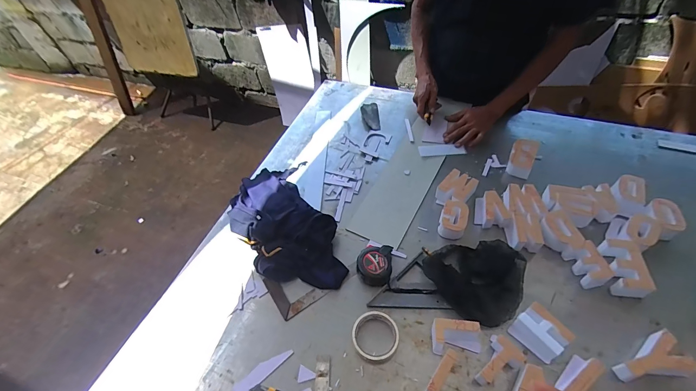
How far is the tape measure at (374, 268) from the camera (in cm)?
73.3
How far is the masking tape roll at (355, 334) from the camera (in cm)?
64.2
